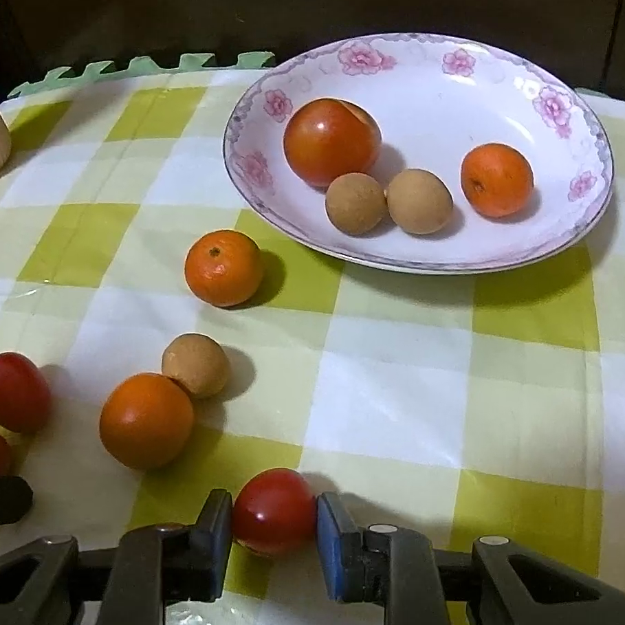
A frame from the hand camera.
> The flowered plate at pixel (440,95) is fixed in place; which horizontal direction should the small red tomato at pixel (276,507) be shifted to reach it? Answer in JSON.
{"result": "right"}
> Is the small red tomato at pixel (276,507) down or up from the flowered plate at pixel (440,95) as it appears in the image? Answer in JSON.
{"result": "down"}
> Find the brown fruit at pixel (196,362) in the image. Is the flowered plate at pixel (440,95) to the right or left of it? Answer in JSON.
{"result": "right"}
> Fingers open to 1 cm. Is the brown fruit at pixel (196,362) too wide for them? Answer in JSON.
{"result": true}
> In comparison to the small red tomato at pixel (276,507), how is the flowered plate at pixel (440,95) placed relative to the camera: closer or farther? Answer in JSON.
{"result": "farther"}
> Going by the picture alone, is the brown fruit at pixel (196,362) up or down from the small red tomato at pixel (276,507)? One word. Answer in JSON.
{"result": "up"}
